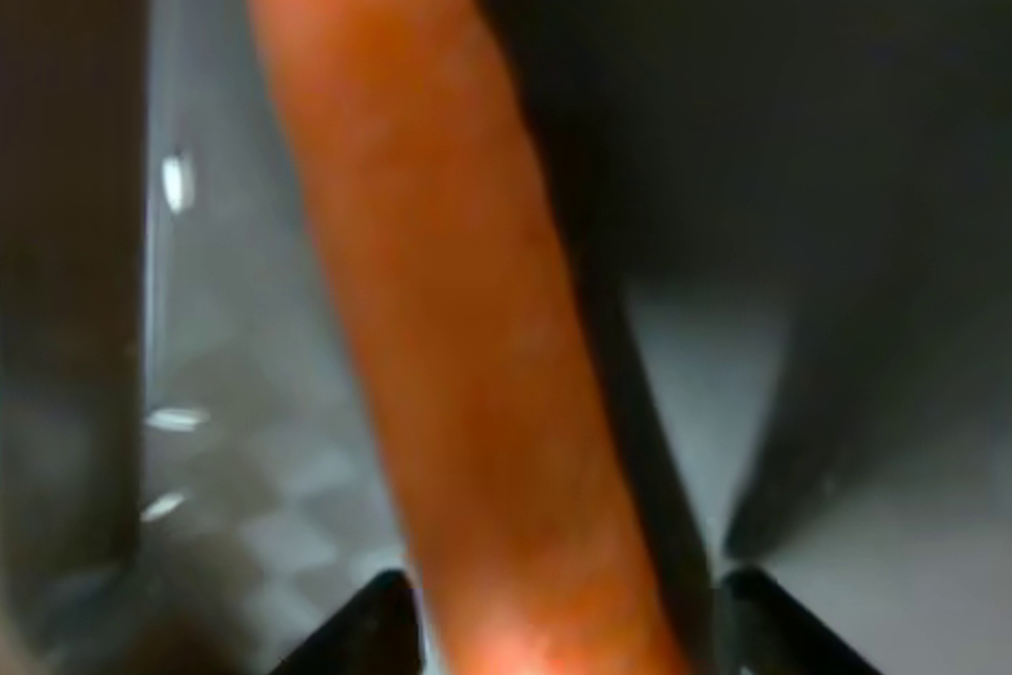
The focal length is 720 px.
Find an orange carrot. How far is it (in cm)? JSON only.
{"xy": [455, 330], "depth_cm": 6.8}
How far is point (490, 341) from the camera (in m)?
0.069
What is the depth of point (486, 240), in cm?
6.6
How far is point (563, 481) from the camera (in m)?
0.073
